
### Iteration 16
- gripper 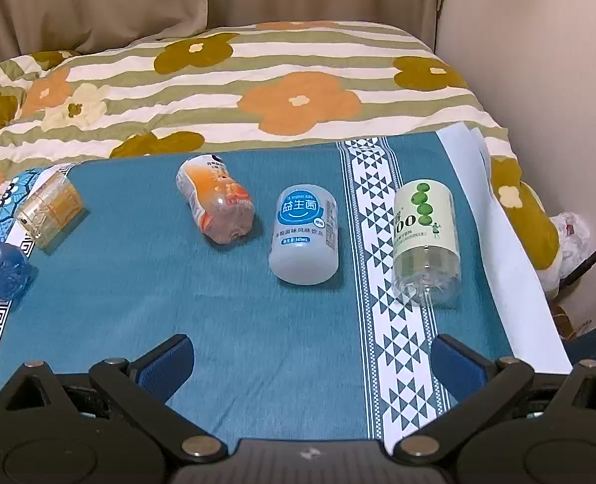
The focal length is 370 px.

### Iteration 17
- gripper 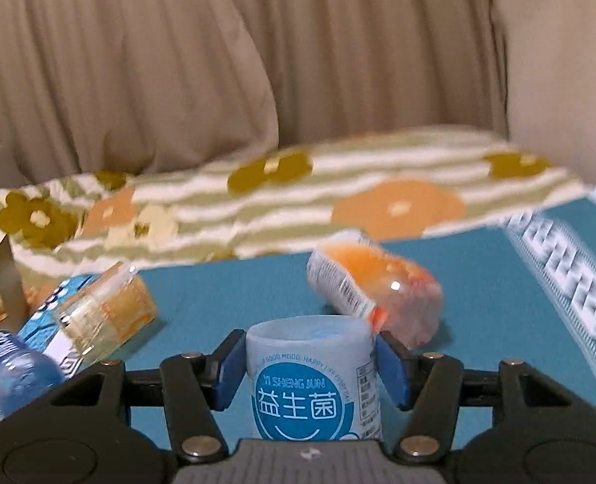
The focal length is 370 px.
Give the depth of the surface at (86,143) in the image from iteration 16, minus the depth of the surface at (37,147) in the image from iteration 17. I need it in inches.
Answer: -19.0 in
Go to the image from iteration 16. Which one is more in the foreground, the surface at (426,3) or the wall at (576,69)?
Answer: the wall at (576,69)
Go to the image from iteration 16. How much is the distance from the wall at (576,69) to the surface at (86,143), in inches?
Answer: about 44.9 in
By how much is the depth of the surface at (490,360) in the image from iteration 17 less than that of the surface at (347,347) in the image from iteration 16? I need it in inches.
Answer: 3.9 in
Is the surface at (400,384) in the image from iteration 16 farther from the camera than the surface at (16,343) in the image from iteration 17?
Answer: yes
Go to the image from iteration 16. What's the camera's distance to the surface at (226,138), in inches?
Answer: about 29.6 in
